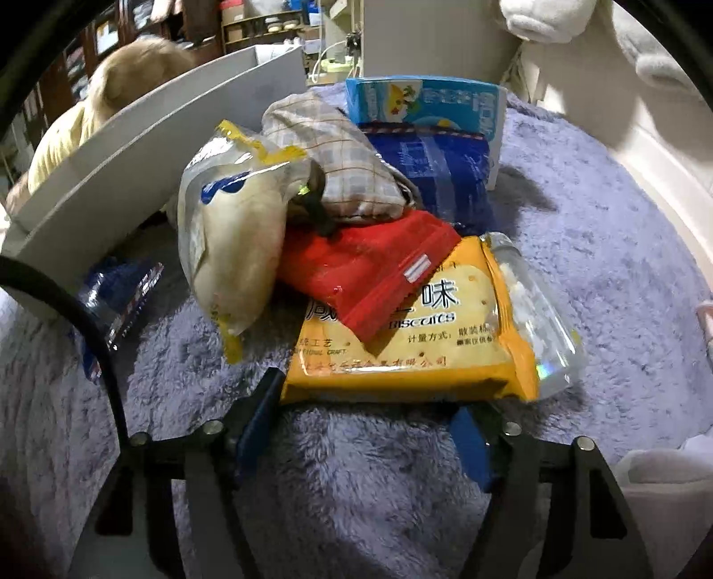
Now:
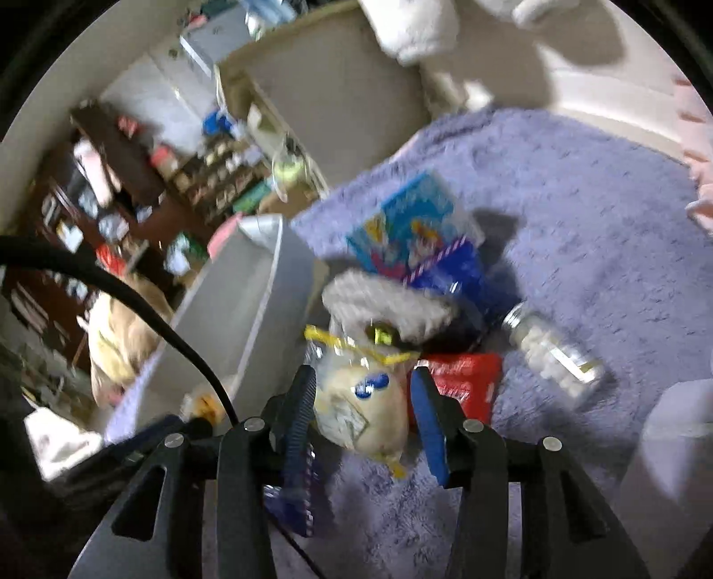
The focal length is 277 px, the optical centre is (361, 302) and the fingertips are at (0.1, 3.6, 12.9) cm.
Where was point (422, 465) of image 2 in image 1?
[267, 365]
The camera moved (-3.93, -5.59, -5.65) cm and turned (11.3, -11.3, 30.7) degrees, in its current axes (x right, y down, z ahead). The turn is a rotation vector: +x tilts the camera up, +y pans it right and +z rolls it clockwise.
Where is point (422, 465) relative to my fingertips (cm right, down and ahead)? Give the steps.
In image 1: (267, 365)
Lens distortion: too large to triangulate
Depth by eye: about 17.0 cm
Right of the camera: about 4.3 cm
Down from the camera: about 11.7 cm
From the fingertips = (right, down, depth) - fingertips = (4.3, 11.7, 17.0) - (0.1, 3.6, 12.9) = (4.2, 8.1, 4.1) cm
Would the fingertips close on that exact spot? no
